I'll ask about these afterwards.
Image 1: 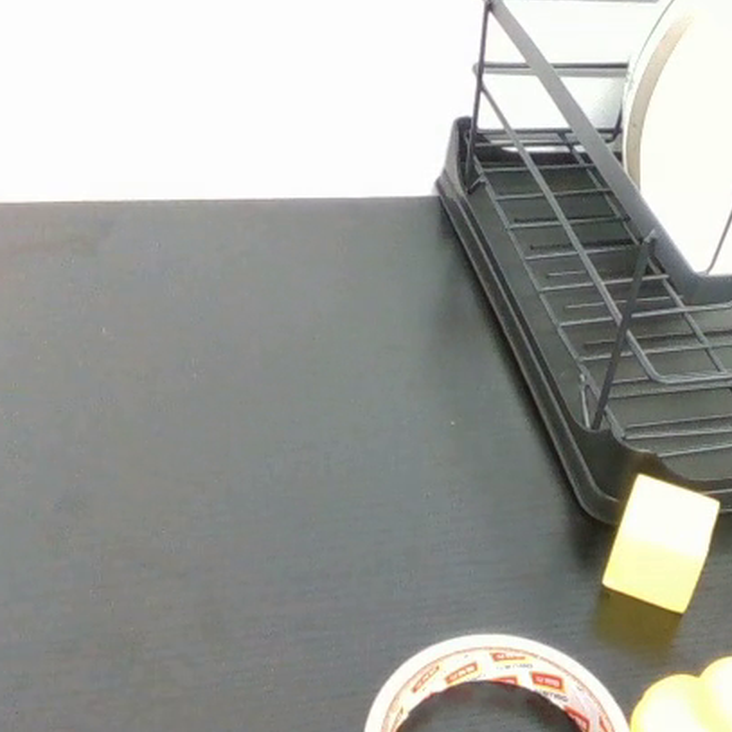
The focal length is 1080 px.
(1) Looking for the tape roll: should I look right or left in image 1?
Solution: Right.
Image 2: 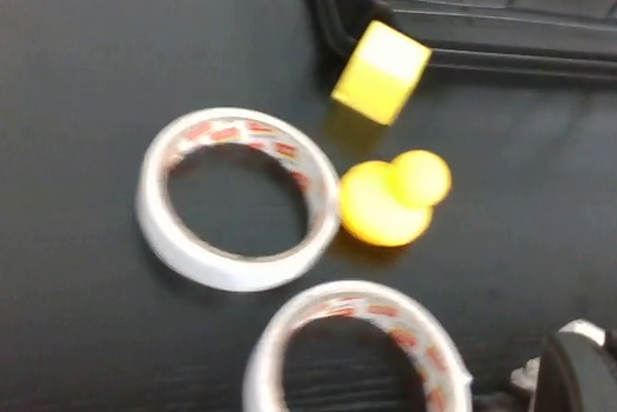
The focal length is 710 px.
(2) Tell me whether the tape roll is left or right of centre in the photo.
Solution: Left.
